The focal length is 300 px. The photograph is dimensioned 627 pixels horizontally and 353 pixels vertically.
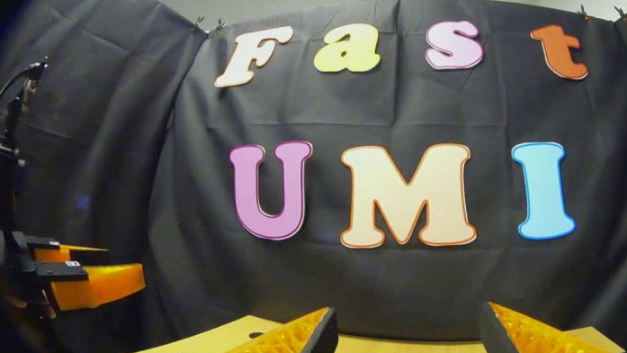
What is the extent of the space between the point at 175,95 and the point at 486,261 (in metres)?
1.336

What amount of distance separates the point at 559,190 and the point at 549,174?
0.062m

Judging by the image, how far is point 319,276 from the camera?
0.795m

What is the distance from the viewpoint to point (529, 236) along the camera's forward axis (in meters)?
0.569

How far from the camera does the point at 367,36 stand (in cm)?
92.0

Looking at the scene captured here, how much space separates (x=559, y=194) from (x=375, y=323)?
677 mm

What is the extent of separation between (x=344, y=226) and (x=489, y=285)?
0.439 meters

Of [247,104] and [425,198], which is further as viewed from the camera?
[247,104]

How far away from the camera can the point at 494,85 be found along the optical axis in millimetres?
713

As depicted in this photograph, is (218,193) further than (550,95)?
Yes

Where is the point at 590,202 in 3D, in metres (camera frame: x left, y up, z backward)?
(-0.736, -0.080, -0.504)

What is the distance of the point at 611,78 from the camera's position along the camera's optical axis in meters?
0.524

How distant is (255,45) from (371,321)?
1.199 m

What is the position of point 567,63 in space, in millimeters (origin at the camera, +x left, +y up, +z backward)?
(-811, 468, -616)

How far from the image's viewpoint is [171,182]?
3.608 feet

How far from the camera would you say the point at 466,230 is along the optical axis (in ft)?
2.123

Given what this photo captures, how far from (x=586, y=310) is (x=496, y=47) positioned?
3.374ft

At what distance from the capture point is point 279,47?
1.038 metres

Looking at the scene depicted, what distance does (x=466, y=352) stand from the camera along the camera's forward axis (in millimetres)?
535

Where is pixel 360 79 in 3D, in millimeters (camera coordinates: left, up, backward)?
(-135, 357, -882)
